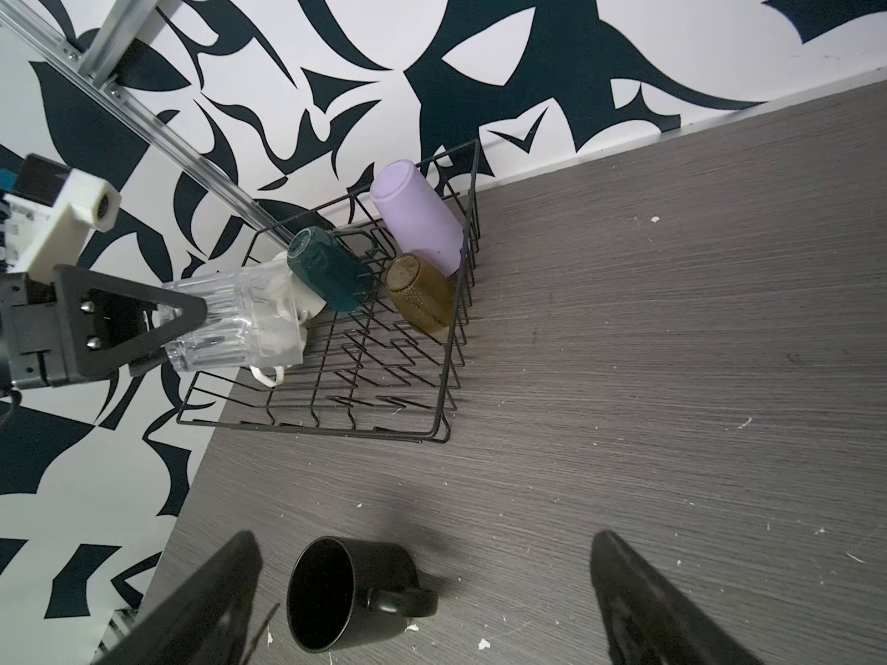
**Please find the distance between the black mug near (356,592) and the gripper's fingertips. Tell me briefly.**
About 262mm.

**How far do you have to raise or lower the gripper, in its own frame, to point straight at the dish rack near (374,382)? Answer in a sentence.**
It's 180mm down.

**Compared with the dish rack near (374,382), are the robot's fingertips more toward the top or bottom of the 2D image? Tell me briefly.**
The robot's fingertips are closer to the bottom edge than the dish rack near (374,382).

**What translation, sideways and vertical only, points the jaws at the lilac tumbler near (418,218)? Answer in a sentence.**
Move the gripper 21mm left and 10mm up.

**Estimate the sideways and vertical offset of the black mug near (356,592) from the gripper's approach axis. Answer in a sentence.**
Shift 66mm left and 222mm down.

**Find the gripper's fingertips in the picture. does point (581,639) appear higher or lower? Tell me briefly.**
In the picture, point (581,639) appears lower than the gripper's fingertips.

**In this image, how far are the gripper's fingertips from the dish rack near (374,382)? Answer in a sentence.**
I'd put it at 399mm.

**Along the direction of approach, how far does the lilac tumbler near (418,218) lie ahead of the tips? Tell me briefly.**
About 375mm, forward only.

